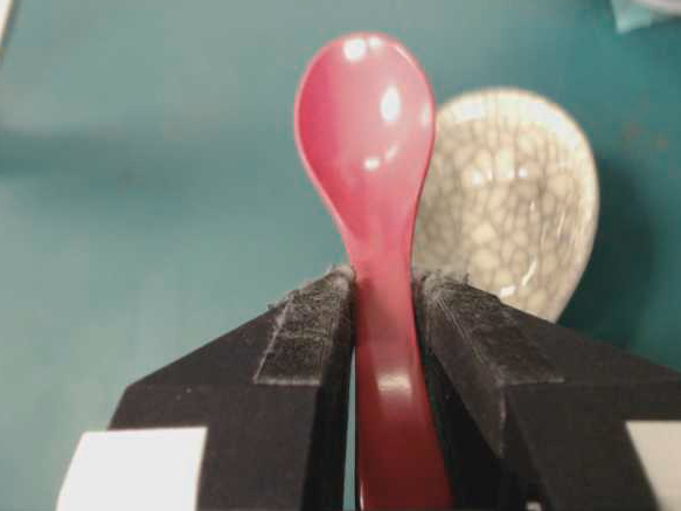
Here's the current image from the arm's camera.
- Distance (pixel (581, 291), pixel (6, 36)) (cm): 32.8
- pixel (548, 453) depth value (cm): 7.9
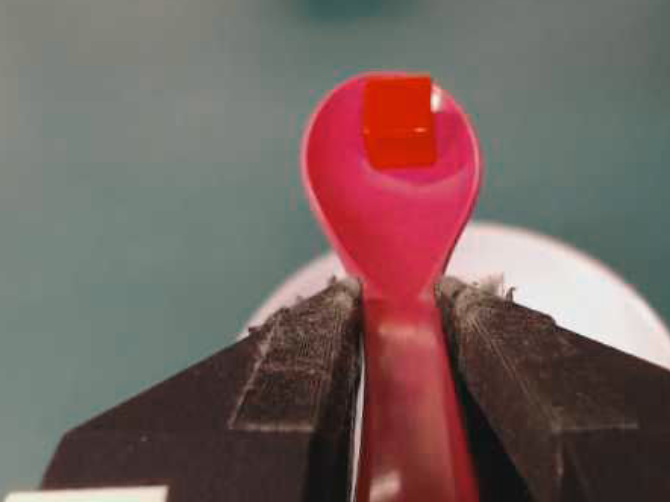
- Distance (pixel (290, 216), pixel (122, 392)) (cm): 11.2
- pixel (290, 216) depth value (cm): 45.8
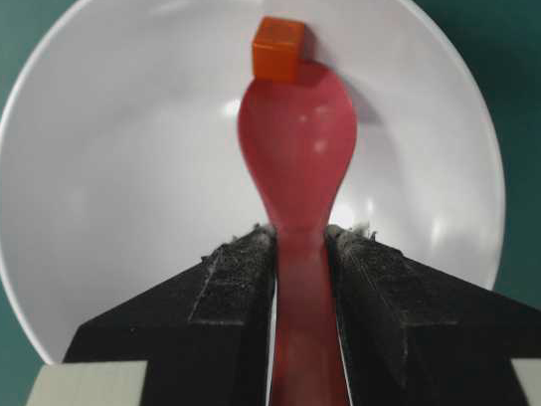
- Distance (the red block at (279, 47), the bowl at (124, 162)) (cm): 7.5
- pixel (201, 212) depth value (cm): 24.3
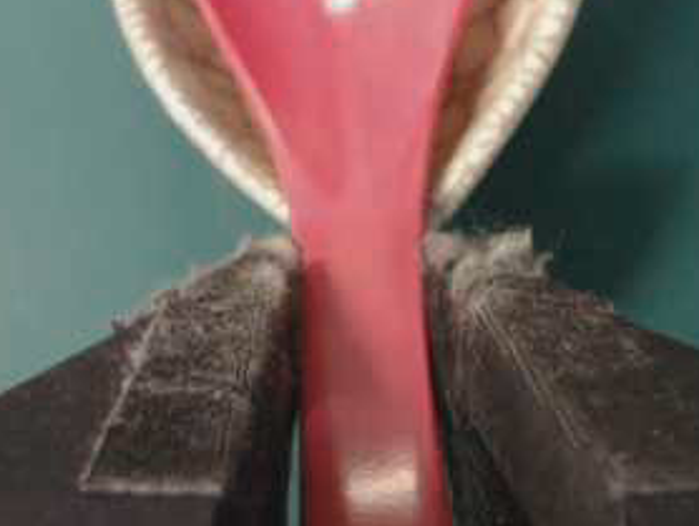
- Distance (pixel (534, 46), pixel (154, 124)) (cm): 5.7
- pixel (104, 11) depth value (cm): 22.8
